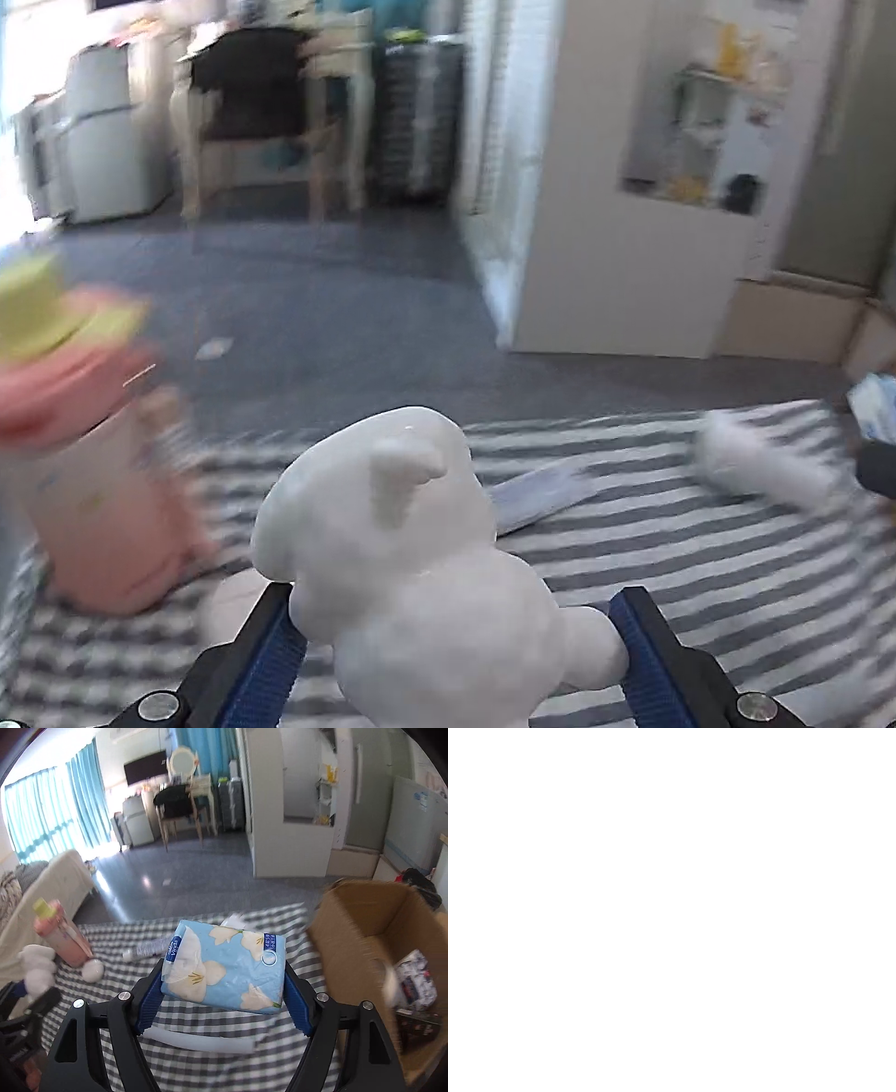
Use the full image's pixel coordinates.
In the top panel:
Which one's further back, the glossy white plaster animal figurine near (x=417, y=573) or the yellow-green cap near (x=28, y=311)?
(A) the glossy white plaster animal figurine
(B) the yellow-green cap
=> (B) the yellow-green cap
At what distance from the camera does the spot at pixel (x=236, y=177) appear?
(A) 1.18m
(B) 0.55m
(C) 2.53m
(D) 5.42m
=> (C) 2.53m
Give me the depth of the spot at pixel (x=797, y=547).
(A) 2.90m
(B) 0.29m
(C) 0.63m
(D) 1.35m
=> (B) 0.29m
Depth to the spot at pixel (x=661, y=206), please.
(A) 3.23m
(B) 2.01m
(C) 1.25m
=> (C) 1.25m
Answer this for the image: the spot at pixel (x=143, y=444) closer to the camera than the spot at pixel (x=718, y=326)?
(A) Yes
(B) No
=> (A) Yes
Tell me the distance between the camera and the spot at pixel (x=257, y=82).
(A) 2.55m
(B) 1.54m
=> (B) 1.54m
